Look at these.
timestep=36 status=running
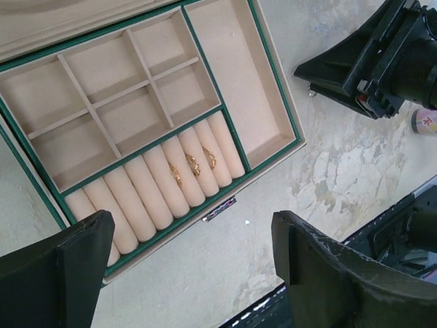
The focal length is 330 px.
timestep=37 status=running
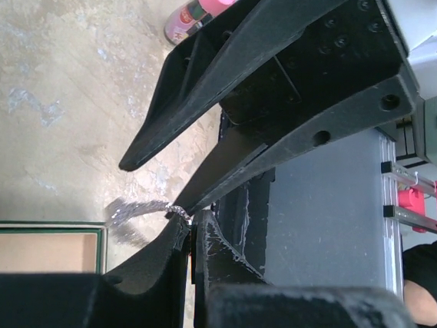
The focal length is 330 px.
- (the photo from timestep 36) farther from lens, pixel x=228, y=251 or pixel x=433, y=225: Pixel x=433, y=225.
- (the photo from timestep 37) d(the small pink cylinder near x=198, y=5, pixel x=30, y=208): 12.8 inches.
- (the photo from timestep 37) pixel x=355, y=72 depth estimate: 5.9 inches.
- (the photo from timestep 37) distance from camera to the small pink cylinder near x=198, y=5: 17.3 inches.
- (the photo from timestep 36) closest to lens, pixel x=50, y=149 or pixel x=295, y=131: Pixel x=50, y=149.
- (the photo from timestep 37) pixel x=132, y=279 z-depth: 2.8 inches.
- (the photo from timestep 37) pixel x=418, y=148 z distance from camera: 82.9 inches.
